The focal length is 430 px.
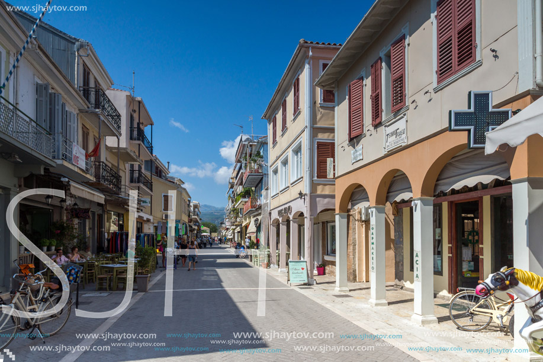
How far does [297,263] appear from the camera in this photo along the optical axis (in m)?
15.9

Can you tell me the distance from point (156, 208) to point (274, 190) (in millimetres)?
28979

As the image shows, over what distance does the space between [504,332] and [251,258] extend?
26.9 metres

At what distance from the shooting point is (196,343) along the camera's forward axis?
7.54m

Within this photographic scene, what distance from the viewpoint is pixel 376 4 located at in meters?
10.1

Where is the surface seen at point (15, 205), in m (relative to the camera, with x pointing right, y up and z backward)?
(-7.51, -0.71, -12.53)

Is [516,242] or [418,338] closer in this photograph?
[516,242]

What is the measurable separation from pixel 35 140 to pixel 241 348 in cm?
959

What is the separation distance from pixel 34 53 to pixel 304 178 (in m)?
10.7

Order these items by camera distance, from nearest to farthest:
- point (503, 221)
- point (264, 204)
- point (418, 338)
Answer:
point (418, 338) → point (503, 221) → point (264, 204)

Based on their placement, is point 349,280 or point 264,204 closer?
point 349,280

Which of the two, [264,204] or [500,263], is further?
[264,204]

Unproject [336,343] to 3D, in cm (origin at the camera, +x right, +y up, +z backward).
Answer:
(116, -290, -762)

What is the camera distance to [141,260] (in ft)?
55.2

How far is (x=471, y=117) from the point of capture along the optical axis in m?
6.90

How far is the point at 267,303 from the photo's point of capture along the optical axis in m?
12.1

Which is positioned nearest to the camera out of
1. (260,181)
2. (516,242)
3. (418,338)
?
(516,242)

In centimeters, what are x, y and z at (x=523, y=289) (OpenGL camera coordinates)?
(340, -146, -578)

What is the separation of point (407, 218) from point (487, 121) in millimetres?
8053

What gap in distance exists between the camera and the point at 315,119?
17.8 m

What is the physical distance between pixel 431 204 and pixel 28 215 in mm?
14412

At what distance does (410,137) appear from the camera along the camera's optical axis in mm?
9648

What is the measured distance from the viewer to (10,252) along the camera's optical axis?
488 inches
